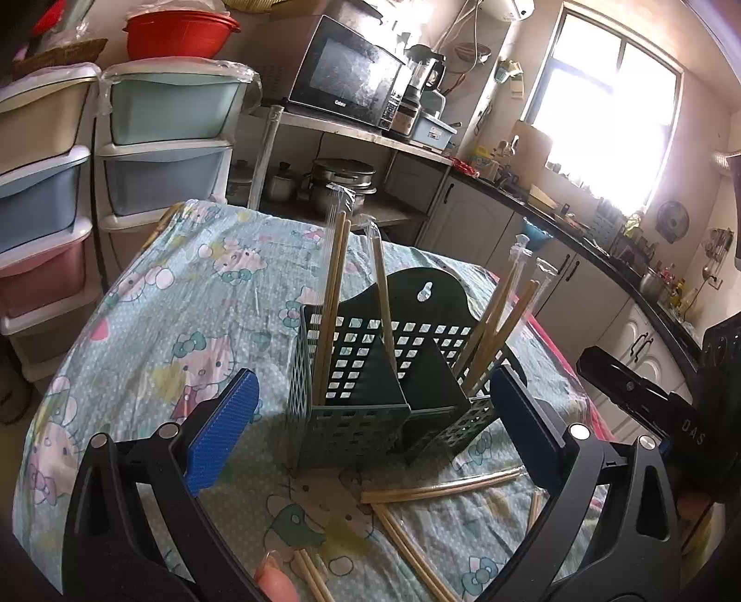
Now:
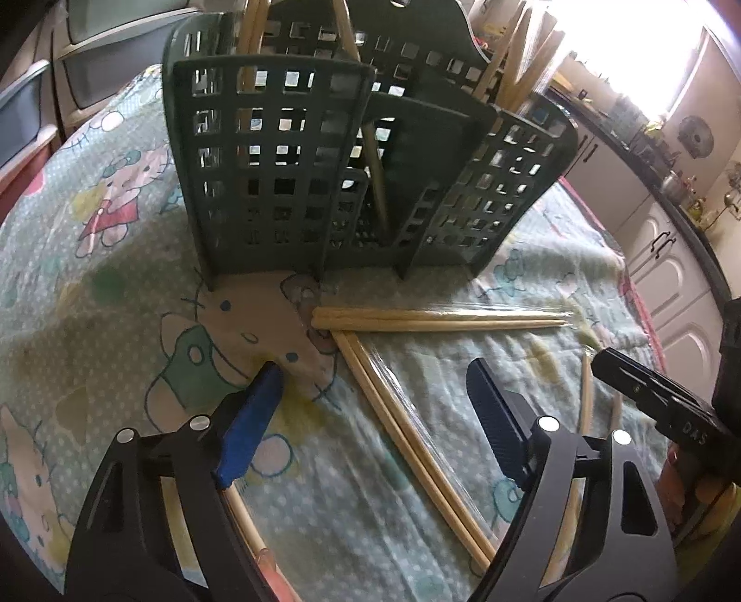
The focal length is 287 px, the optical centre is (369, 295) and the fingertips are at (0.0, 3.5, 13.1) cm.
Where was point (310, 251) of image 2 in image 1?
[357, 459]
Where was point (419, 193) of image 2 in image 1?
[424, 433]
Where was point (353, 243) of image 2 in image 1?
[383, 455]
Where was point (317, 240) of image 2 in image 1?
[363, 456]
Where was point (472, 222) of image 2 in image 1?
[453, 436]
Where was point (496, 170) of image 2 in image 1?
[468, 417]
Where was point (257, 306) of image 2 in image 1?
[326, 490]
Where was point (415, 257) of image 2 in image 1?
[417, 456]
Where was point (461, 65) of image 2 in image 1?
[457, 328]
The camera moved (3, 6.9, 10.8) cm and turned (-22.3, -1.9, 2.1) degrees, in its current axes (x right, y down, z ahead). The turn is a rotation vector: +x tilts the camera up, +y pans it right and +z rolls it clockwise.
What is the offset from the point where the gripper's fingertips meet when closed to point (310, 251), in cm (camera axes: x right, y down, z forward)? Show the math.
Same point in image 1: (357, 459)
Lens distortion: too large to triangulate
Depth by eye ≈ 13.7 cm
Right of the camera = (x - centre x) * depth / focal length = (310 - 369) * 13.7 / 287 = -2.8 cm
Down from the camera = (y - centre y) * depth / focal length = (251 - 295) * 13.7 / 287 = -2.1 cm
From the fingertips = (right, down, depth) - fingertips = (-2.8, -2.1, 13.7) - (0.0, 3.5, 13.1) = (-2.8, -5.6, 0.6) cm
Is that point where the fingertips would close? no
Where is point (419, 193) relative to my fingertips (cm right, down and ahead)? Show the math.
Same point in image 1: (424, 433)
Lens distortion: too large to triangulate
Depth by eye ≈ 12.0 cm
Right of the camera ≈ 2.2 cm
Down from the camera ≈ -4.5 cm
From the fingertips = (right, down, depth) - fingertips = (2.2, -4.5, 12.0) - (0.0, 3.5, 13.1) = (2.2, -8.0, -1.1) cm
Is that point where the fingertips would close? no
